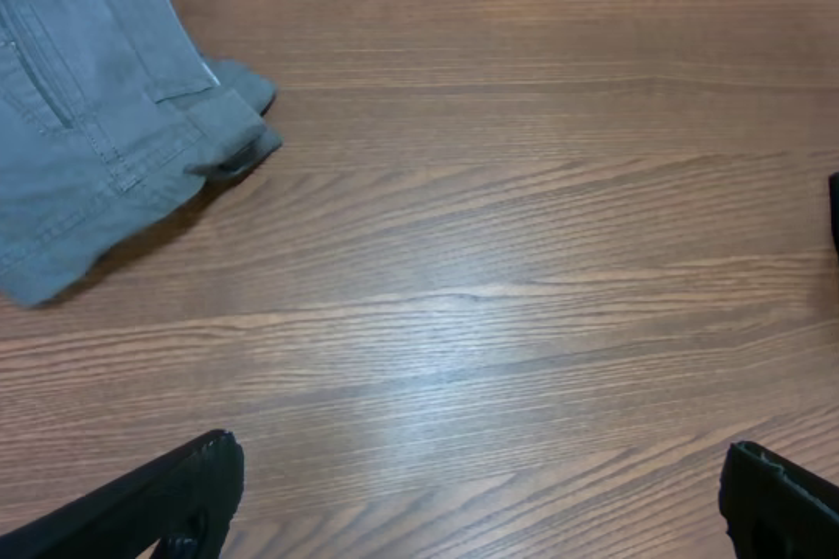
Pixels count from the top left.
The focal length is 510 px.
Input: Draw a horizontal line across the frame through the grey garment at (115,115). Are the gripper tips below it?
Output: Yes.
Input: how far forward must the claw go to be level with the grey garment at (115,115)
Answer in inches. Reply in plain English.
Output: Depth-wise, along the approach, the grey garment at (115,115) lies in front of the fingers by 11.2 inches.
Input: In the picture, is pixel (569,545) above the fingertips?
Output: No.
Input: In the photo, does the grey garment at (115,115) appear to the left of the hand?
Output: yes
